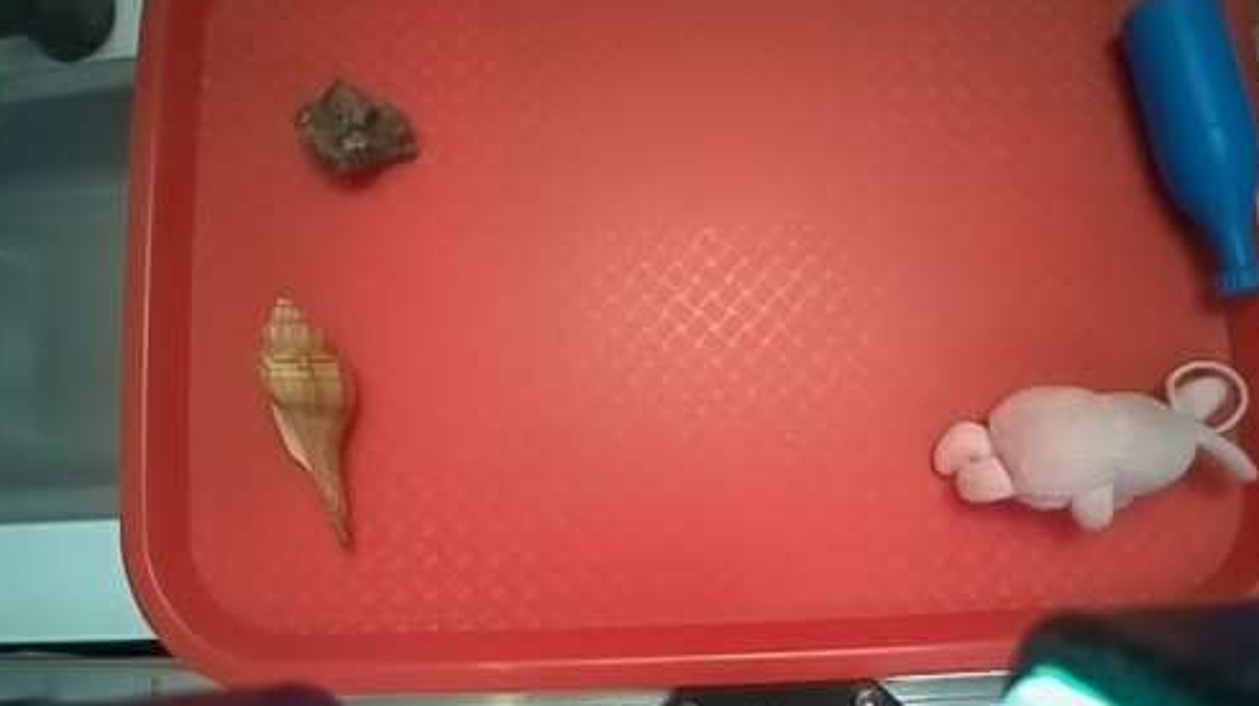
(1) Any idea how wide the rock near x=351, y=126 is in cm? Return JSON.
Solution: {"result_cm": 3.8}
(2) Need depth of the rock near x=351, y=126 from the camera. I need it in cm. Return JSON.
Solution: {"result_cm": 27.3}
